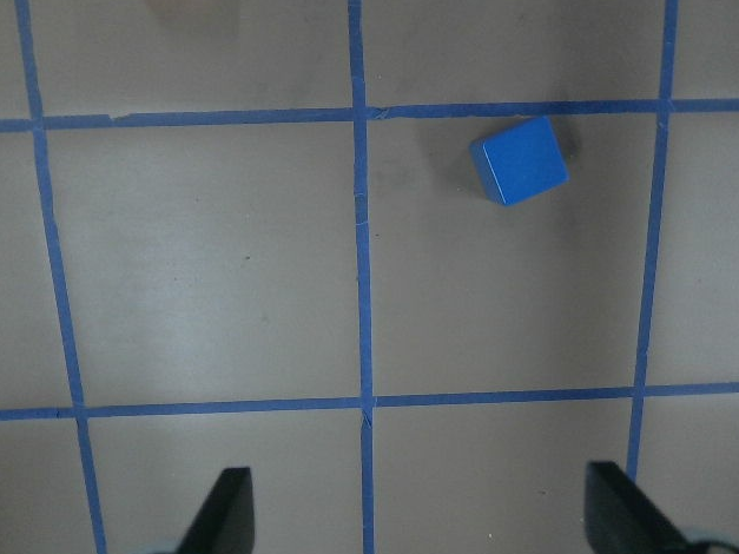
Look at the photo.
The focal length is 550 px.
Measured from the camera, the spot at (651, 25) is forty-one centimetres away.
Between the spot at (404, 488) and the spot at (521, 51), the nearer to the camera turns out to be the spot at (521, 51).
A straight line from the spot at (67, 518) to the spot at (404, 488) would be thirty centimetres long.
In this photo, of the spot at (229, 543) and the spot at (67, 518), the more distant one is the spot at (67, 518).
The camera sees the spot at (241, 218) at a depth of forty-four centimetres.
The camera depth at the spot at (199, 321) is forty-five centimetres.
Taking depth into account, the spot at (229, 543) and the spot at (651, 25) are forty-five centimetres apart.
